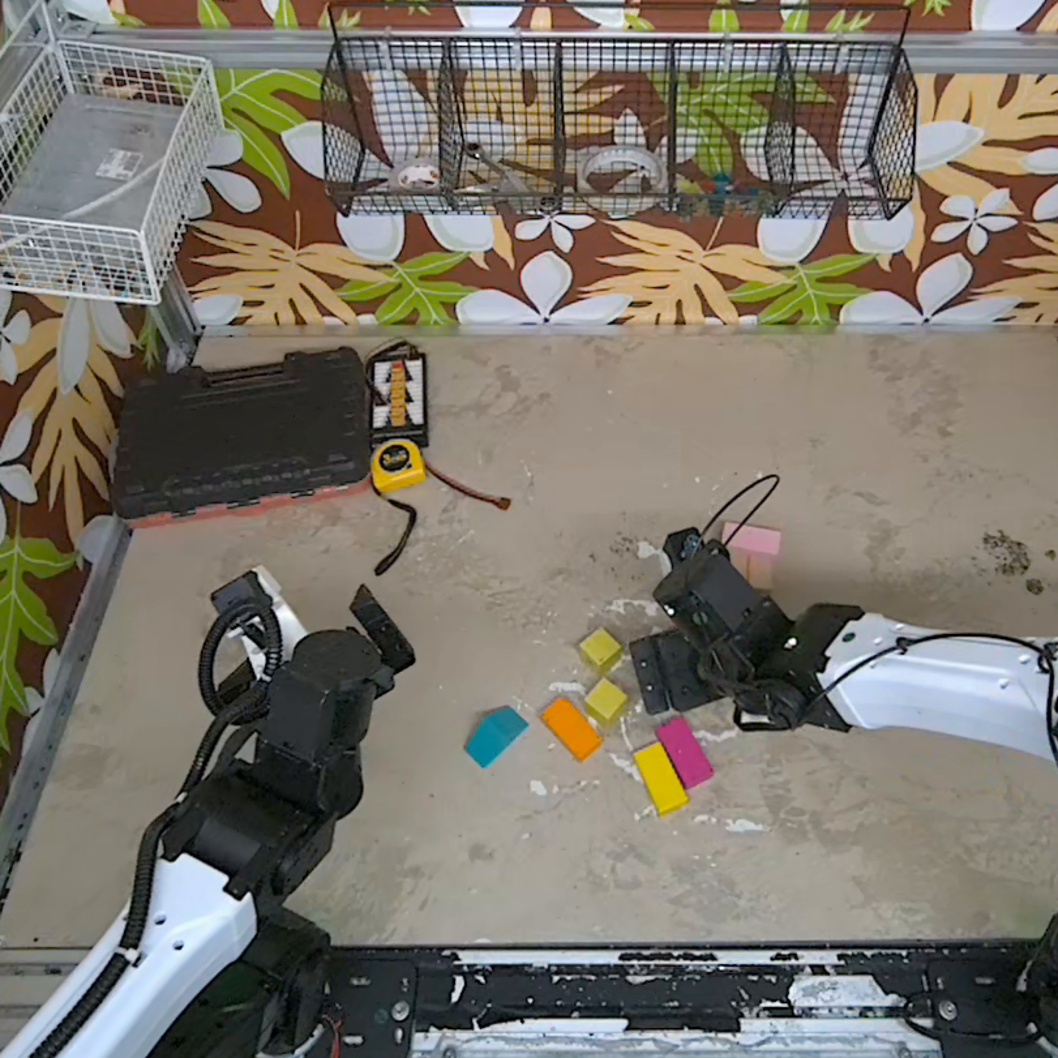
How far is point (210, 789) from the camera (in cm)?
61.0
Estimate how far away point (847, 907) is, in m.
0.810
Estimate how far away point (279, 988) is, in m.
0.637
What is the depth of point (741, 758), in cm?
88.7
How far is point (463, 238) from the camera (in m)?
1.163
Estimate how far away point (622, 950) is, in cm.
79.9
